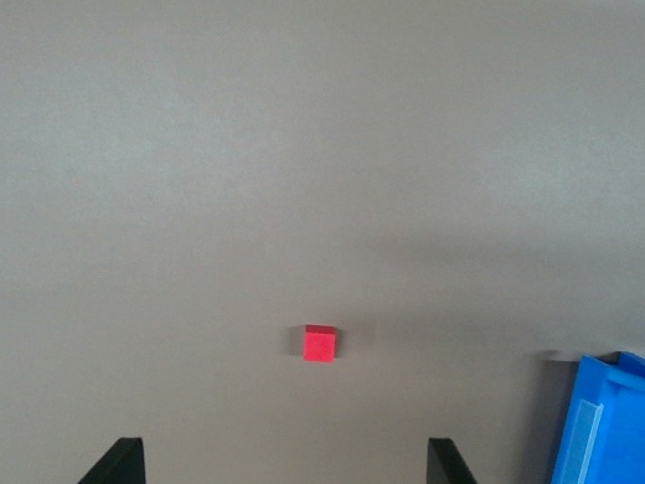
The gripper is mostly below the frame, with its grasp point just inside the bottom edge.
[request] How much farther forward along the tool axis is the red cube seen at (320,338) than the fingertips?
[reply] 15.7 inches.
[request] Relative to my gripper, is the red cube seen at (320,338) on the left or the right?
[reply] Right.
